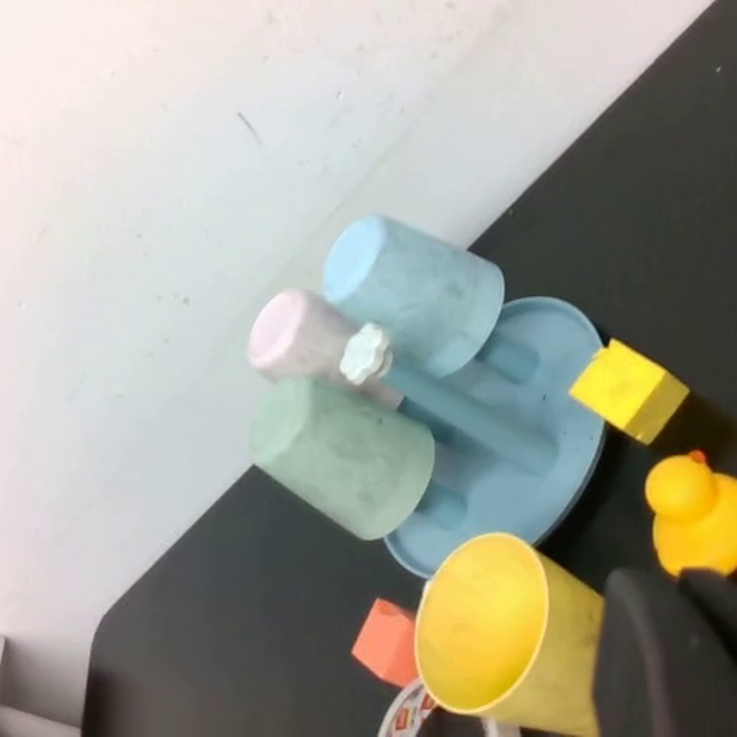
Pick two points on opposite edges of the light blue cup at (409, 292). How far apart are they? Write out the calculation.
Real span ≈ 8.5 cm
Opposite edges: (331, 253), (490, 333)
Apparent span = √((490 − 331)² + (333 − 253)²) = 178 px
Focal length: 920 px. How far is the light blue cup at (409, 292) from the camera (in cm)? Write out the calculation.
Depth = focal length × real span ÷ apparent span = 920 × 8.5 ÷ 178 = 43.9 cm
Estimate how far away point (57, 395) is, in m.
0.628
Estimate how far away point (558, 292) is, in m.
0.483
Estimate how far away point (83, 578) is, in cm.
75.9
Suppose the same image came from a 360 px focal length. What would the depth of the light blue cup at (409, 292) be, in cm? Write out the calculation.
Depth = focal length × real span ÷ apparent span = 360 × 8.5 ÷ 178 = 17.2 cm
